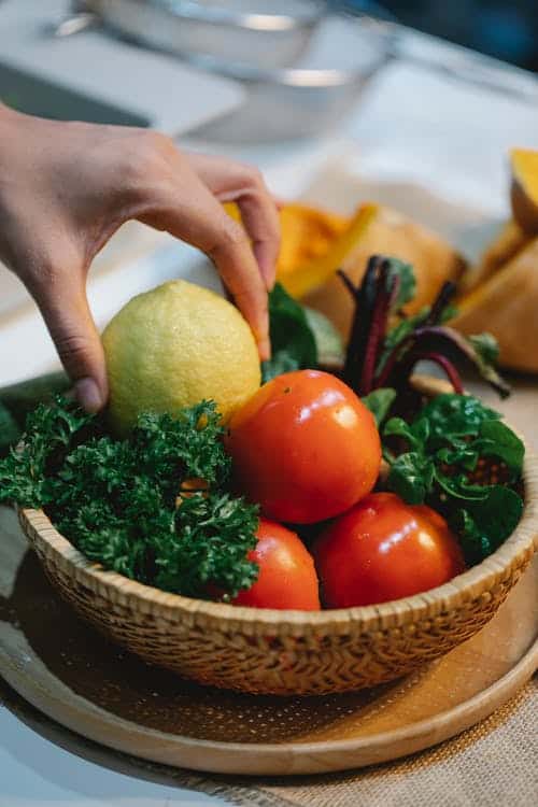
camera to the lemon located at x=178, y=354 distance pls It's about 616 millimetres away.
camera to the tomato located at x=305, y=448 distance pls It's about 597 millimetres away.
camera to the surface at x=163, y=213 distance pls It's about 651 millimetres away.
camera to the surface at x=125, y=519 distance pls It's about 577 millimetres away.
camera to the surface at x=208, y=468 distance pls It's about 590 millimetres away.
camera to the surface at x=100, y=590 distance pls It's about 550 millimetres away.
